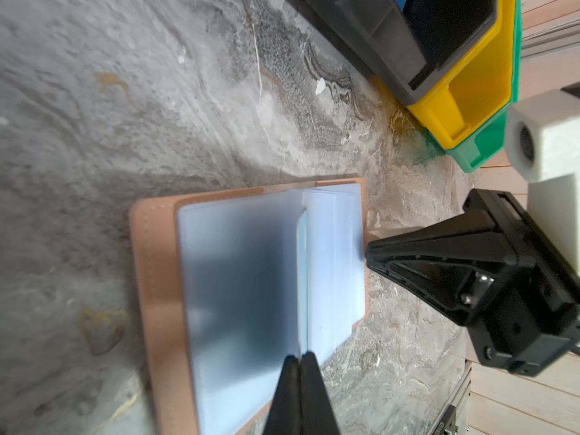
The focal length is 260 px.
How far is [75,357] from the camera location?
0.084 metres

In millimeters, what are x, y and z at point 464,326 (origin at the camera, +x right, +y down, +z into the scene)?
(121, 70, 179)

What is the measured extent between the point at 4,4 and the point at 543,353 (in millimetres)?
253

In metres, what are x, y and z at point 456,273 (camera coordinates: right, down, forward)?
(0.114, 0.035, 0.176)

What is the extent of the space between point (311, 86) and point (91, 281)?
14.0cm

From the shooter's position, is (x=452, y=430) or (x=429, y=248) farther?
(x=452, y=430)

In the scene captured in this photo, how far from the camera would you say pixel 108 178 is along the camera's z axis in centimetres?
8.8

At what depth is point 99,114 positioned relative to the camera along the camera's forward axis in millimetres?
86

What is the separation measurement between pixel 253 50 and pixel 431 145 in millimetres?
287

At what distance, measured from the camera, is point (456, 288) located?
0.174 m

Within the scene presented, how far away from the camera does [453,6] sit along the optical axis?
0.178 meters

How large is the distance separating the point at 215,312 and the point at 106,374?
0.126 ft

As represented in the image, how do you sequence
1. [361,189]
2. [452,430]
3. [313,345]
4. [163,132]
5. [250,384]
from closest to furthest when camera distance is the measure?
[163,132], [250,384], [313,345], [361,189], [452,430]

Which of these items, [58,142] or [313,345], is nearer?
[58,142]

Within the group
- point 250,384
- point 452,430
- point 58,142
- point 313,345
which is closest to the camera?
point 58,142

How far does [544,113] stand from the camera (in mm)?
113

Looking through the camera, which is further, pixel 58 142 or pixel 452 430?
pixel 452 430

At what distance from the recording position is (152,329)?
95 mm

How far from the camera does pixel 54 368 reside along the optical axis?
0.266 ft

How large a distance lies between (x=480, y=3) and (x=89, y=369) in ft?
0.877

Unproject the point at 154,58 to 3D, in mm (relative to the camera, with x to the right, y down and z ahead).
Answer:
(-48, -53, 97)

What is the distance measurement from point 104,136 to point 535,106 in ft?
0.588

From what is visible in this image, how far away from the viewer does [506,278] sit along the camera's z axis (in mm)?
149
